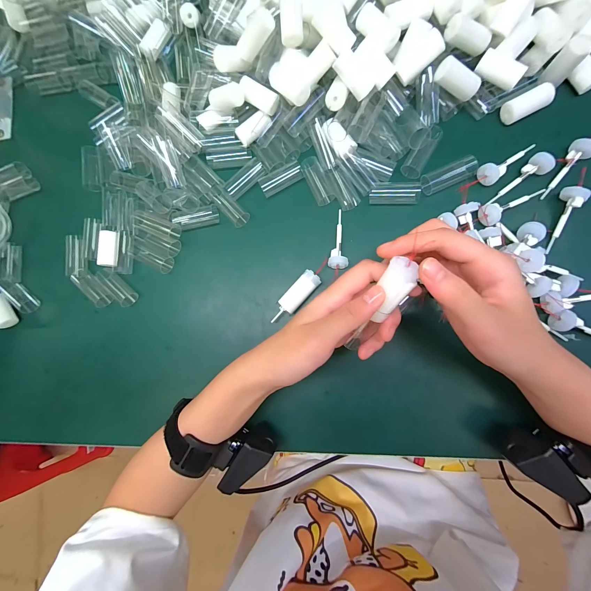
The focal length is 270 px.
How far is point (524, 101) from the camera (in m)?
0.26
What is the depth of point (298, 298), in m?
0.28
